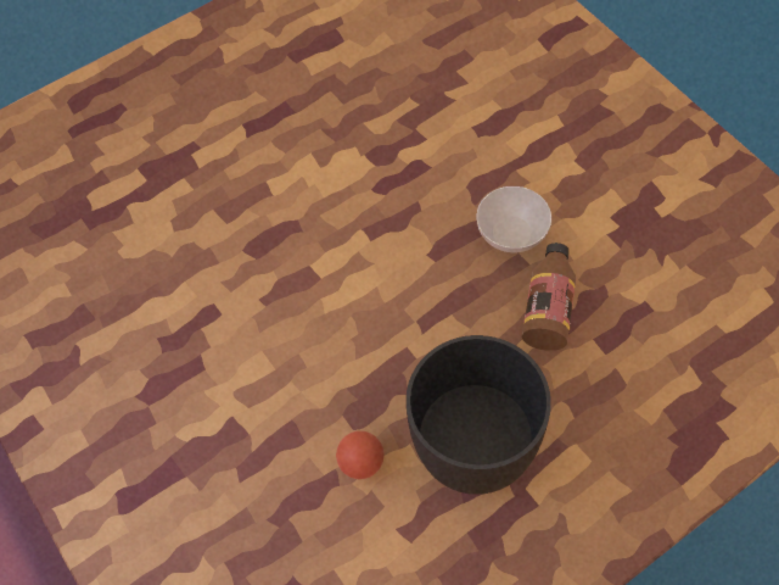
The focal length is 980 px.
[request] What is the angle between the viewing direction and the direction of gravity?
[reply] Approx. 30 deg
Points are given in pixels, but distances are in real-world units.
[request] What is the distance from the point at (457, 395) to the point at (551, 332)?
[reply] Approx. 0.14 m
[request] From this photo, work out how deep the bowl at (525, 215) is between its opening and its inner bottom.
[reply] Approx. 0.04 m
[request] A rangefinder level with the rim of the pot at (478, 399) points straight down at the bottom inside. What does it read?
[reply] Approx. 0.11 m
